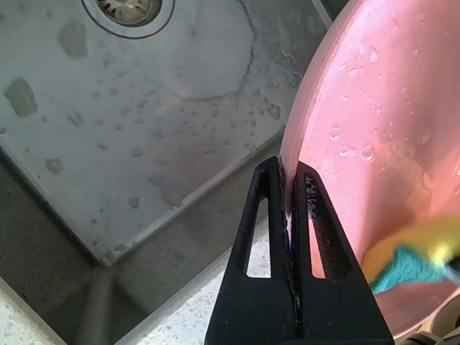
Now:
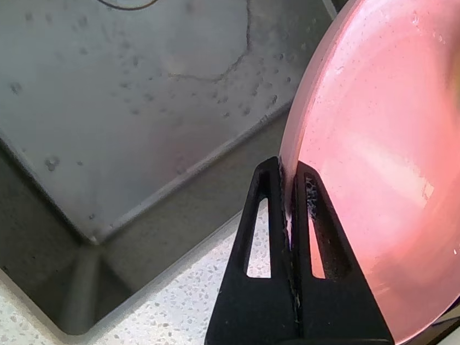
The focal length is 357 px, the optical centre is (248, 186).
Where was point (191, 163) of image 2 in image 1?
[200, 183]
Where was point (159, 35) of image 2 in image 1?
[166, 62]
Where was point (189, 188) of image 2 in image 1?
[198, 208]
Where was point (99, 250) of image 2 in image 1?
[112, 271]
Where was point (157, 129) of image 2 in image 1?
[166, 151]
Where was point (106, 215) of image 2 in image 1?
[118, 236]
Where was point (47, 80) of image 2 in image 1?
[60, 108]
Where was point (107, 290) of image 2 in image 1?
[121, 311]
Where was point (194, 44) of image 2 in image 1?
[200, 68]
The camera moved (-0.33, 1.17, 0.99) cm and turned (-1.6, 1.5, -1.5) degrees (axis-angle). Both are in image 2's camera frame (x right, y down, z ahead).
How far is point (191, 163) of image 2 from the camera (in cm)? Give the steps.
Match in image 1: (200, 183)
Lens distortion: small
Without the rotation = (200, 183) rotated by (1.6, -1.5, 1.5) degrees = (191, 172)
Parallax in y = 172 - 163 = 9 px, too small to triangulate
Depth by eye ≈ 48.0 cm
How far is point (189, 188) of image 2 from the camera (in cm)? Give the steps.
Match in image 1: (198, 208)
Lens distortion: small
Without the rotation = (198, 208) rotated by (1.6, -1.5, 1.5) degrees = (188, 197)
Parallax in y = 197 - 188 = 9 px, too small to triangulate
Depth by eye ≈ 46.2 cm
